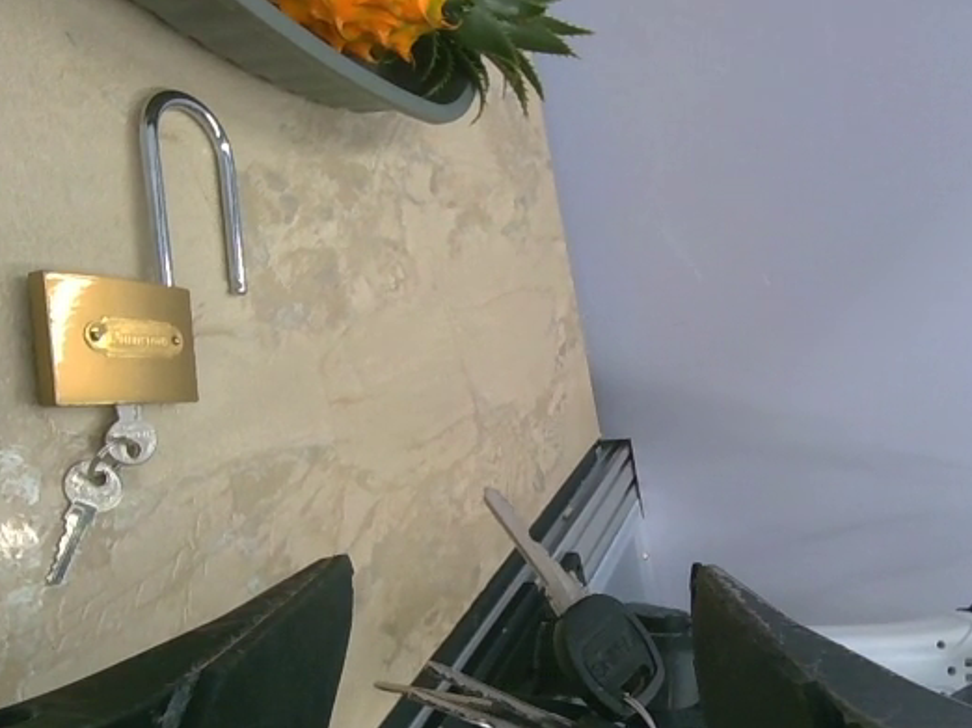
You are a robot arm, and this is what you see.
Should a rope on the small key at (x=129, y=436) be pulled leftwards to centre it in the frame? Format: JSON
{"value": "no"}
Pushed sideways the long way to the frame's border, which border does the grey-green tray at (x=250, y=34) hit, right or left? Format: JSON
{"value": "right"}
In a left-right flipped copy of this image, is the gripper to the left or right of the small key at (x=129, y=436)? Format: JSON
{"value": "left"}
